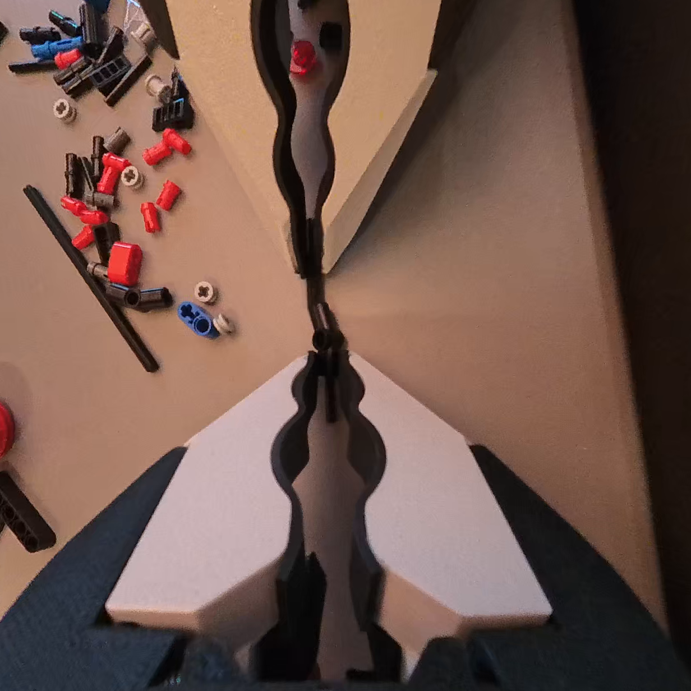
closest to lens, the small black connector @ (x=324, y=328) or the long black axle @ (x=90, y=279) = small black connector
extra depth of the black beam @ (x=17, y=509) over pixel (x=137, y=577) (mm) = 101
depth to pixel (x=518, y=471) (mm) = 138
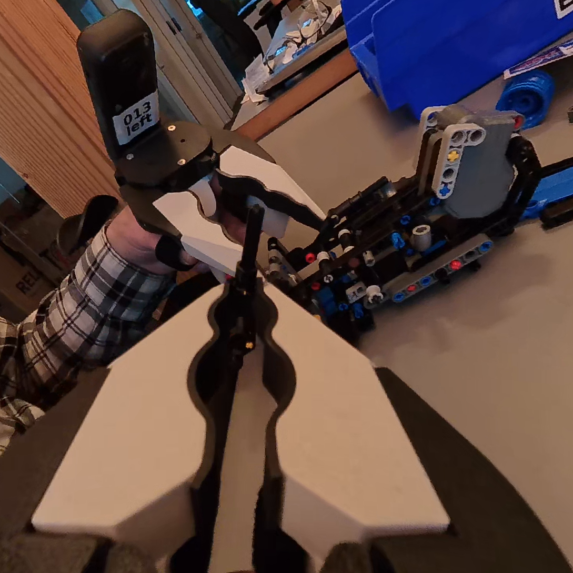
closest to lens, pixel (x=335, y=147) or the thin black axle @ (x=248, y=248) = thin black axle @ (x=248, y=248)
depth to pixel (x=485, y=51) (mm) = 389
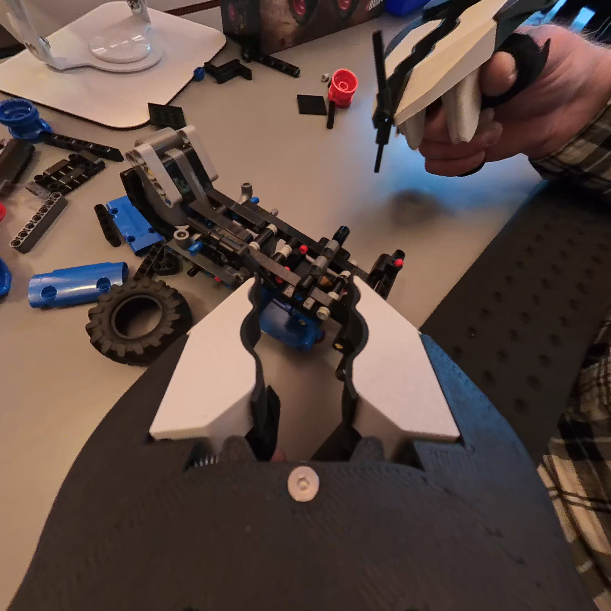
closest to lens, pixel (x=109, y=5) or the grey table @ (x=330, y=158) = grey table @ (x=330, y=158)
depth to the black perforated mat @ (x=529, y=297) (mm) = 200
